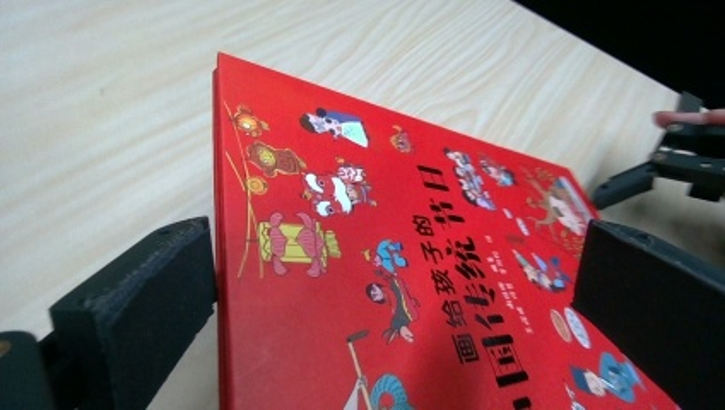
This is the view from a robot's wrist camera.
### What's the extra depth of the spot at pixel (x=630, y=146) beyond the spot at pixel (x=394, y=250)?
Roughly 7.8 inches.

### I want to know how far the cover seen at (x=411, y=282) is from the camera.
Roughly 4.4 inches.

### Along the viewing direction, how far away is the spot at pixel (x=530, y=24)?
Roughly 16.0 inches.

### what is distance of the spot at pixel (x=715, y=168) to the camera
Roughly 8.5 inches.

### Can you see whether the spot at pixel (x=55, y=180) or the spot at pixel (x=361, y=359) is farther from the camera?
The spot at pixel (x=55, y=180).

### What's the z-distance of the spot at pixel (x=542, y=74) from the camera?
Roughly 13.9 inches.

